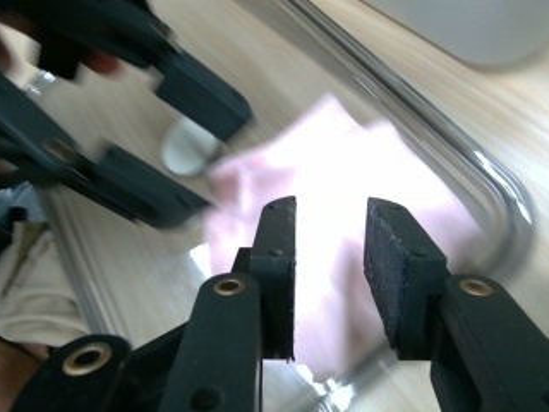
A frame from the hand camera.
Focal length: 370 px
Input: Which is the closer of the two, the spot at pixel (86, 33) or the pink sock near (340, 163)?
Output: the spot at pixel (86, 33)
